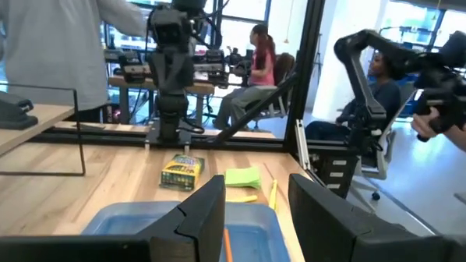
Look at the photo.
- left shift needed to align gripper with the orange pencil? Return a boolean.
- true
- By how much should the gripper move forward to bring its tips level with the orange pencil? Roughly is fine. Tell me briefly.
- That'd be 197 mm.
- For the tool to point directly at the orange pencil, does it move up or down in the camera picture? Tell me briefly.
- Nudge it down.
